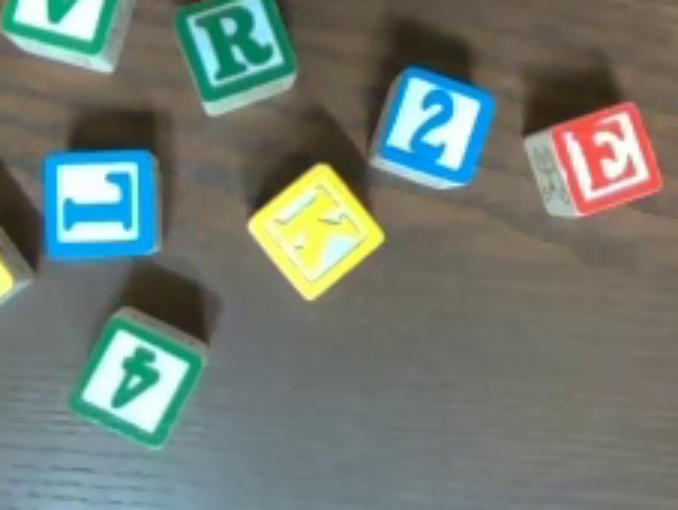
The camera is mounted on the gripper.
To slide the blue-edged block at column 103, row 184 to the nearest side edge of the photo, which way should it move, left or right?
left

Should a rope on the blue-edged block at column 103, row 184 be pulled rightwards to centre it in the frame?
yes

